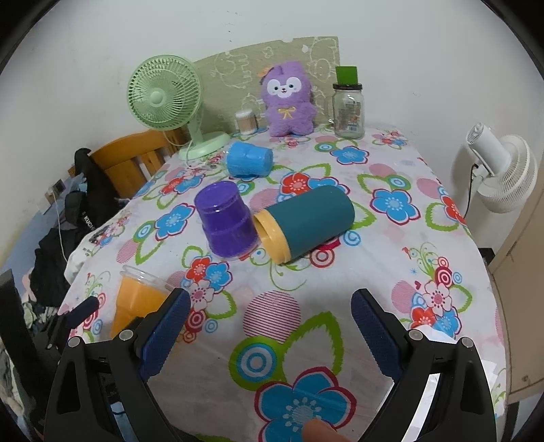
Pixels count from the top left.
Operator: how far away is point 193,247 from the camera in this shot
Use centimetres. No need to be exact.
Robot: about 29 cm
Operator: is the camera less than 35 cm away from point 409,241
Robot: yep
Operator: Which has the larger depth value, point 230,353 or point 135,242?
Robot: point 135,242
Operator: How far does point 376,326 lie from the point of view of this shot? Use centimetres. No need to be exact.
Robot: about 8 cm
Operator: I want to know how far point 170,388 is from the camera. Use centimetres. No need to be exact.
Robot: about 15 cm
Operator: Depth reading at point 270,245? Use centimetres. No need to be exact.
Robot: about 26 cm
